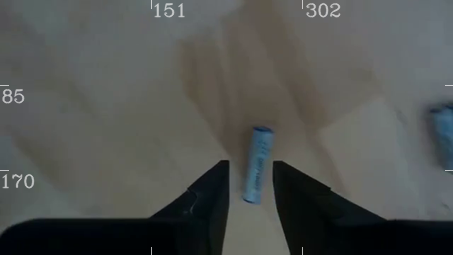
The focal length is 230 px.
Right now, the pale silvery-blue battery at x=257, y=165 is 20 millimeters from the gripper tips.
